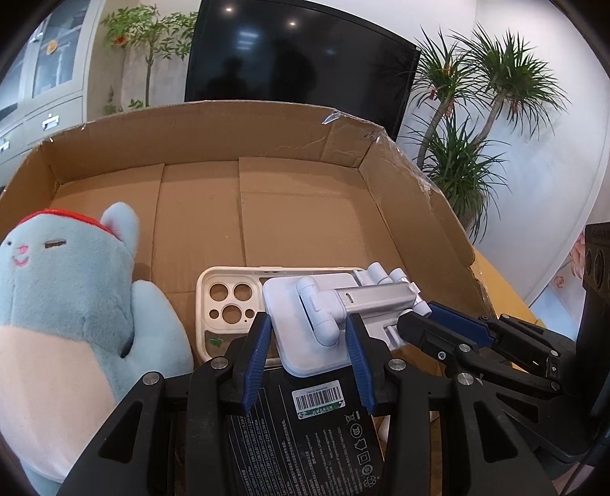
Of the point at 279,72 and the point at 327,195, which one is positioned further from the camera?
the point at 279,72

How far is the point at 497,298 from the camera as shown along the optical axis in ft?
1.122

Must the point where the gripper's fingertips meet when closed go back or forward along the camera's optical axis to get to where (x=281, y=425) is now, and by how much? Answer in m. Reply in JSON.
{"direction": "back", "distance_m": 0.033}

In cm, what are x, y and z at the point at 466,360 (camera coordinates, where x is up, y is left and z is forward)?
(-4.8, -7.6, 8.4)

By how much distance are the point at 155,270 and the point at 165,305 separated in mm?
54

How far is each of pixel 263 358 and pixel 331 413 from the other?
0.172 ft

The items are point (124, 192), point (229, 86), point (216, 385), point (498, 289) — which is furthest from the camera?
point (229, 86)

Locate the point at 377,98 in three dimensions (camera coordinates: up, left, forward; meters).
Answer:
(0.810, -0.366, 0.957)

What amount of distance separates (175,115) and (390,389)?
0.282 meters

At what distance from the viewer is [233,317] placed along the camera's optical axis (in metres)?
0.164

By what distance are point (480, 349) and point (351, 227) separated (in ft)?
0.599

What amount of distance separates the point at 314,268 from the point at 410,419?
155 mm

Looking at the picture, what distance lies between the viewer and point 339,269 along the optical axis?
0.207 meters

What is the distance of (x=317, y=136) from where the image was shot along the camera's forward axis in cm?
26.7

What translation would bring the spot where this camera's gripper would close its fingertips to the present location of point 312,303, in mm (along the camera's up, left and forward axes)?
(11, -4, -10)

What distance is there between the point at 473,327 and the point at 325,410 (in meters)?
0.106

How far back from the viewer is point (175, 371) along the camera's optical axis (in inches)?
4.13

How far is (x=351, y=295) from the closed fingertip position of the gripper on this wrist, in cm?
2.9

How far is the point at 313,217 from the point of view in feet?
0.794

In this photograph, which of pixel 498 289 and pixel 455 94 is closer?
pixel 498 289

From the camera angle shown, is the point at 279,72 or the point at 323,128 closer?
the point at 323,128

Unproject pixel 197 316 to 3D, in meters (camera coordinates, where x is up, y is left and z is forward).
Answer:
(-0.040, 0.074, 0.147)

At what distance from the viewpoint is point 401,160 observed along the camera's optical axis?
23.7 centimetres

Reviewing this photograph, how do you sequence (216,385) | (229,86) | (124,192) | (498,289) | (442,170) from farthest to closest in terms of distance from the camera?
(442,170)
(229,86)
(498,289)
(124,192)
(216,385)

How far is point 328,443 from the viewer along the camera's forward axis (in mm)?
96

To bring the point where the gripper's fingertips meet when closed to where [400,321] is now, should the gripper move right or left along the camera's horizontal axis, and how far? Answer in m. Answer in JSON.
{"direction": "right", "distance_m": 0.060}

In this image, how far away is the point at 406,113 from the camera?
1.134 metres
